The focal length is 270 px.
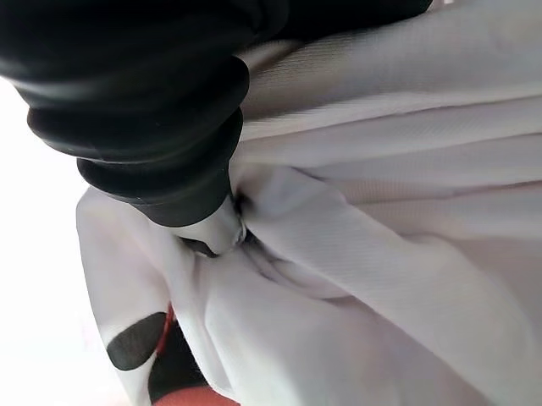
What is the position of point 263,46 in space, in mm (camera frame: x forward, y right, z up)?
(62, 1, 40)

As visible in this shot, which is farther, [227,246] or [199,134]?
[227,246]

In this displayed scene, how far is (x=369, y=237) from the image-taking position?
0.229 feet

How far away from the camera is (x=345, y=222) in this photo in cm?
7.1

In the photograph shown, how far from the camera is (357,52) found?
61mm

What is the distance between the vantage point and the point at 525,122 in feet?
0.219

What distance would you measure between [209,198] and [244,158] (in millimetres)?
17

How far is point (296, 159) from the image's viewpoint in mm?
74

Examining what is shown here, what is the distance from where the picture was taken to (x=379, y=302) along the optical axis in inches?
2.82

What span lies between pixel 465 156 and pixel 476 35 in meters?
0.030

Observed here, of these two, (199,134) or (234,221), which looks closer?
(199,134)

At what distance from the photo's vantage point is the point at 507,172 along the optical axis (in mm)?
69

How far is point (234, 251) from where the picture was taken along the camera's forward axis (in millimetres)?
92

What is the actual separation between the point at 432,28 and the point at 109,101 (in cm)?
7.5

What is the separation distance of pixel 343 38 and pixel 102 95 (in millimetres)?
53

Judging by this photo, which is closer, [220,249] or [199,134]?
[199,134]

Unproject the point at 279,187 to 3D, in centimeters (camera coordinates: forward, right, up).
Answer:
(7.8, 0.6, 0.9)

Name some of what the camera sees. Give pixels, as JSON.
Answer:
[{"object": "cloth", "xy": [381, 255]}]
